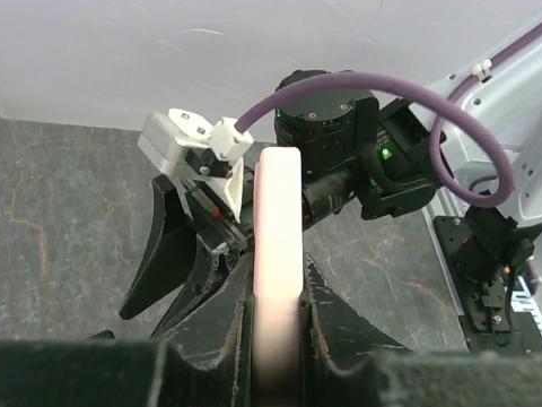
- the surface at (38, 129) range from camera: 0.717m.
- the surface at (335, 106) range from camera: 0.286m.
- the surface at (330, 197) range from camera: 0.338m.
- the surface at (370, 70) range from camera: 0.743m.
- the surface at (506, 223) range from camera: 0.524m.
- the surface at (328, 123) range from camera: 0.284m.
